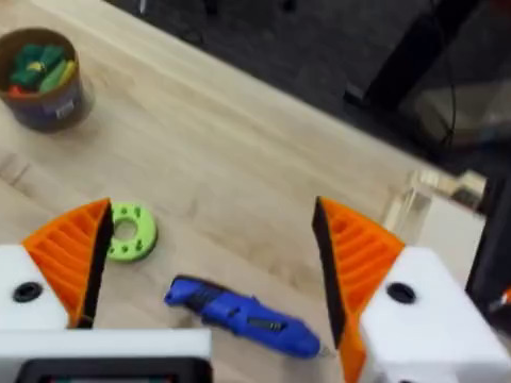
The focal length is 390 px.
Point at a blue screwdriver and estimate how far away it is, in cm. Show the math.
Location: (244, 312)
Edge pixels: (169, 286), (320, 346)
Span in the image = sqrt((320 - 169)**2 + (346 - 286)**2) = 162 px
Actual span ~ 20.1 cm
Depth = focal length * actual span / span in the image = 390 * 20.1 / 162 = 48.4 cm
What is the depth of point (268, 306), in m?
0.534
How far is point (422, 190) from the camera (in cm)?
58.3
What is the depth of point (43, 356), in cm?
10.3
